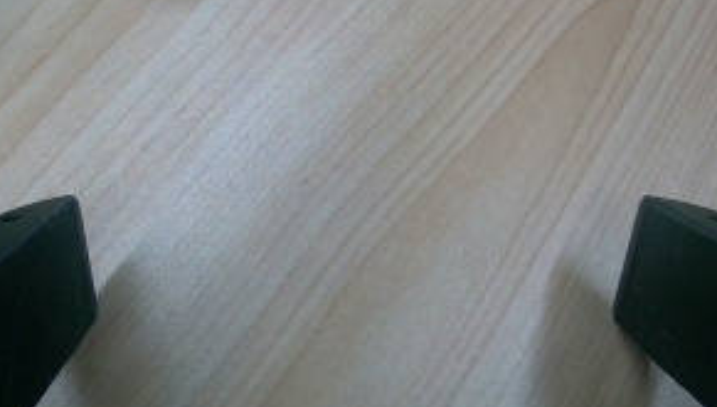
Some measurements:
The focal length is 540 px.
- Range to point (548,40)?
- 12 centimeters
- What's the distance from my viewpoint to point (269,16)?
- 12 centimeters
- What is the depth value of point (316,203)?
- 10 centimeters
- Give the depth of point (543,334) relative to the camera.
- 10 centimeters
